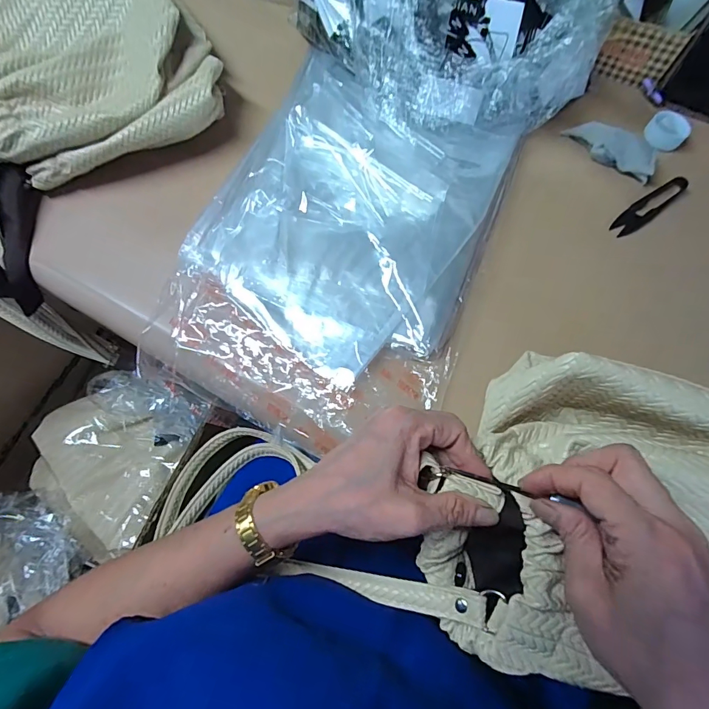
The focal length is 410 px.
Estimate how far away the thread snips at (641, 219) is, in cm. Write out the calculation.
Edge pixels: (616, 237), (688, 182)
Physical size ≈ 9.4 cm
Size in the image = √((688 − 616)² + (237 − 182)²) = 91 px
Depth = focal length × physical size ÷ size in the image = 410 × 9.4 ÷ 91 = 42.4 cm
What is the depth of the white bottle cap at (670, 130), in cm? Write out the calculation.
Edge pixels: (682, 115), (653, 148)
Physical size ≈ 4.9 cm
Size in the image = √((682 − 653)² + (148 − 115)²) = 44 px
Depth = focal length × physical size ÷ size in the image = 410 × 4.9 ÷ 44 = 45.7 cm
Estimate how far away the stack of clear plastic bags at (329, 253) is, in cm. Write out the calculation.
Edge pixels: (391, 102), (254, 421)
Physical size ≈ 33.1 cm
Size in the image = √((391 − 254)² + (421 − 102)²) = 347 px
Depth = focal length × physical size ÷ size in the image = 410 × 33.1 ÷ 347 = 39.1 cm
